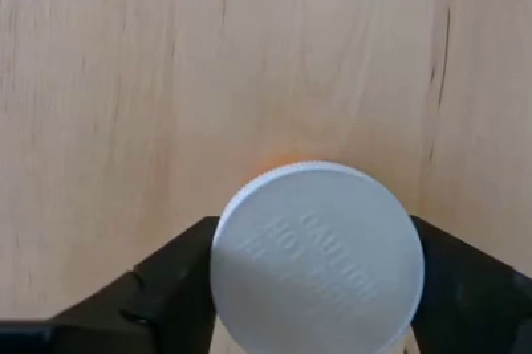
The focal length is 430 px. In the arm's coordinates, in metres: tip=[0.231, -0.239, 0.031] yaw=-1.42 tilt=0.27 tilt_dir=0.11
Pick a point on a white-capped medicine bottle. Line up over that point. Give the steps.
White-capped medicine bottle: at (316, 268)
Going straight down, the gripper lands at: (313, 238)
Gap right in the image ≈ -0.002 m
Gap up in the image ≈ 0.000 m
Image right, in the arm's axes = (cos(yaw), sin(yaw)) = (cos(-1.42), sin(-1.42)) = (0.150, -0.989)
Image up, in the arm's axes = (-sin(yaw), cos(yaw)) = (0.989, 0.150)
Move = gap right · image right + gap up · image up = -0.002 · (0.150, -0.989) + 0.000 · (0.989, 0.150) = (0.000, 0.002) m
New position = tip + move = (0.231, -0.239) + (0.000, 0.002) = (0.231, -0.237) m
Length of the move = √(0.000² + 0.002²) = 0.002 m
Lined up already (within 0.02 m)? 0.002 < 0.02, so yes
